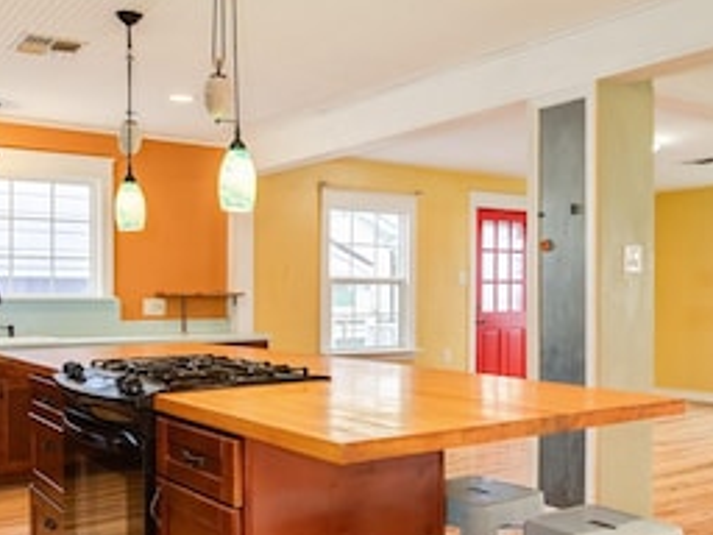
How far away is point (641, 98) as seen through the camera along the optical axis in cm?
394

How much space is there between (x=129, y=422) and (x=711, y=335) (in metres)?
8.06

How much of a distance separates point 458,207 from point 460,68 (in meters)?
3.65

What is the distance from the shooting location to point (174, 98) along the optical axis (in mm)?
5181

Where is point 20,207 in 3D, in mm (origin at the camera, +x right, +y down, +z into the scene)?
(-2333, -409, 5695)

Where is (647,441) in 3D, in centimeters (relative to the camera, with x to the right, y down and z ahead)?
(135, 82, 390)

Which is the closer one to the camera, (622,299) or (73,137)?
(622,299)

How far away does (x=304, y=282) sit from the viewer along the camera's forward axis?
7117 millimetres

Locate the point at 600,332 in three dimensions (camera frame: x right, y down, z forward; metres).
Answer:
(1.09, 0.30, 3.78)

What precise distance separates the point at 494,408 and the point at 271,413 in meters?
0.52

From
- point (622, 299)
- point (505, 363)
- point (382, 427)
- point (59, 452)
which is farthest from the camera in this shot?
point (505, 363)

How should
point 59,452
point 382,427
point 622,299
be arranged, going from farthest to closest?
point 622,299
point 59,452
point 382,427

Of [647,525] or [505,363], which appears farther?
[505,363]

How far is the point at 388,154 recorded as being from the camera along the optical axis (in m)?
7.02

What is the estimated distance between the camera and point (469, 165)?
309 inches

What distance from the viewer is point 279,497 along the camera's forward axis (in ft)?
6.24

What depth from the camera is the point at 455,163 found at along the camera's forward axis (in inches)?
302

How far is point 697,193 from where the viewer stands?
920cm

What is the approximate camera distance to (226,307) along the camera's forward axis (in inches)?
259

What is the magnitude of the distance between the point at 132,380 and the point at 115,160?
13.1 feet

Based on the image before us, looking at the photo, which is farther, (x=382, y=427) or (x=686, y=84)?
(x=686, y=84)

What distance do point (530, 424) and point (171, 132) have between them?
4.89 meters

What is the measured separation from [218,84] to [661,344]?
26.1 ft
